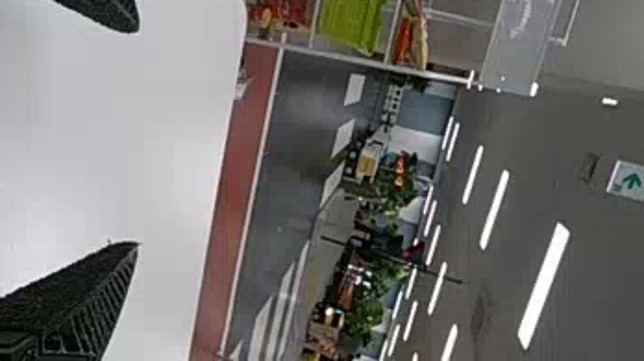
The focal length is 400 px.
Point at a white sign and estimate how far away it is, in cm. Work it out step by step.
Position in the image: (633, 176)
Opposite edges: (627, 197), (636, 163)
Size in pixels = √((636 − 627)² + (197 − 163)²) = 35 px
True size ≈ 23.2 cm
Depth = focal length × true size / size in pixels = 400 × 23.2 / 35 = 265.1 cm
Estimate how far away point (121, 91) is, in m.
0.329
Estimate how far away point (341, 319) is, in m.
9.310
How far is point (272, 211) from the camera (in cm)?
408.4
